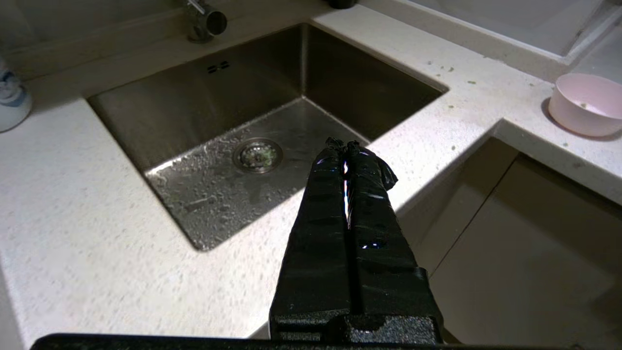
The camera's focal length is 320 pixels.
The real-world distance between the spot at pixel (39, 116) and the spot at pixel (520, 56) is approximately 33.4 inches.
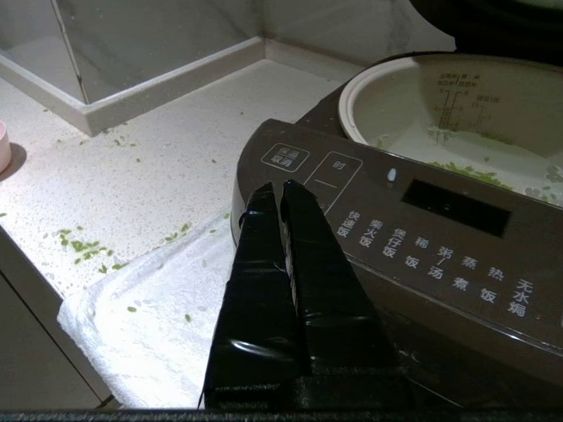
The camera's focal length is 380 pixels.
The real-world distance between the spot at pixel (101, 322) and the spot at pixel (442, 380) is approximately 11.4 inches.
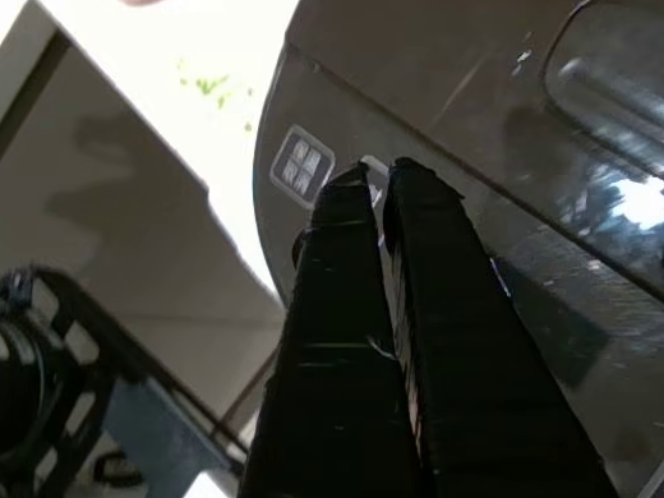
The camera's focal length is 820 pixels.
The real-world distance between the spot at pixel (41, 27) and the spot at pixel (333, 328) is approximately 25.9 inches.
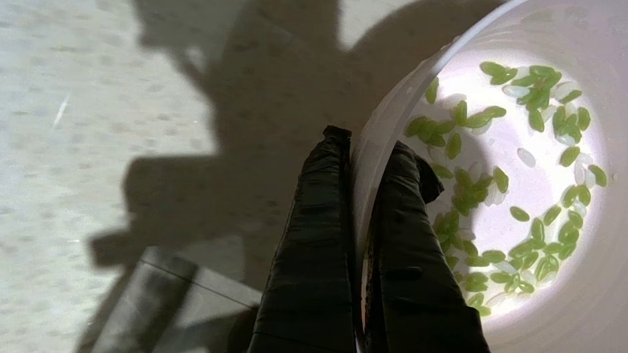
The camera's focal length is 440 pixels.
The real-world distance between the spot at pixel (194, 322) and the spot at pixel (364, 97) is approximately 4.6 inches.
